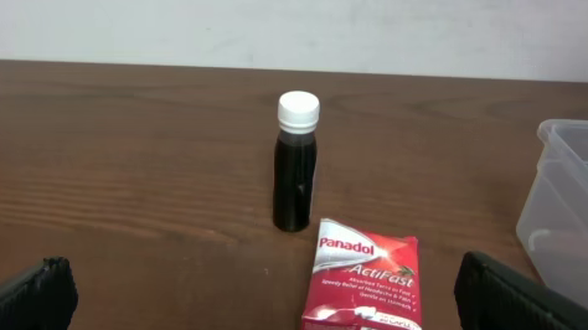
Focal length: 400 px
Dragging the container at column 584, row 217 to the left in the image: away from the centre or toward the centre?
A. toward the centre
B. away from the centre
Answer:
A
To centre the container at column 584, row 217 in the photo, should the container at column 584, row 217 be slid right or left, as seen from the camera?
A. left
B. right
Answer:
A
